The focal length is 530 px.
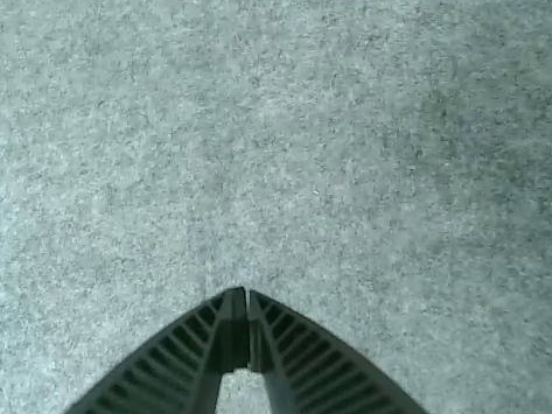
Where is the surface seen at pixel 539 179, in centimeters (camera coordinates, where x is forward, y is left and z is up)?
(27.4, -13.7, 1.5)

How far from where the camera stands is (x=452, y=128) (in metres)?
0.29

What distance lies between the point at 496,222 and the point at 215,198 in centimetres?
15.8

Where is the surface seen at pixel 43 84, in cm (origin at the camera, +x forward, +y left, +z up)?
(35.4, 15.5, 8.2)

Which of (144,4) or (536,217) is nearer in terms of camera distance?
(536,217)

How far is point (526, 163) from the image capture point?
0.907 feet

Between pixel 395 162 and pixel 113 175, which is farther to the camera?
pixel 113 175

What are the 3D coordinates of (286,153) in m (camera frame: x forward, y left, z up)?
(0.308, -0.006, 0.031)

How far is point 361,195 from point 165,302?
0.436 feet

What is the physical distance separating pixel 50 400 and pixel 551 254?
30.2 cm

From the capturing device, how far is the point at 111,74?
342 millimetres

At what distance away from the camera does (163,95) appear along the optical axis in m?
0.33

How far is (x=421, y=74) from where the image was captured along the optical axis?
0.29 metres

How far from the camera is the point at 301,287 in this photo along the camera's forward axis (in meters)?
0.30

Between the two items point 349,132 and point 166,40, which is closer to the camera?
point 349,132

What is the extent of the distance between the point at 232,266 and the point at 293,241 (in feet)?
0.13

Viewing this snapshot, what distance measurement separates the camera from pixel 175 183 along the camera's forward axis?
0.32 m

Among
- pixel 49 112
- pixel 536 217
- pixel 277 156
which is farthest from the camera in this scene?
pixel 49 112

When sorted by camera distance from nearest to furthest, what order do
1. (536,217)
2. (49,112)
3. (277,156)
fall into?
1. (536,217)
2. (277,156)
3. (49,112)

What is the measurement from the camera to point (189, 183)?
12.60 inches

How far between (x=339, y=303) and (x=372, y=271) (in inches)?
1.03

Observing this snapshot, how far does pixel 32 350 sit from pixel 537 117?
32.8 cm

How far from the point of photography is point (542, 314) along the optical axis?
0.27 metres
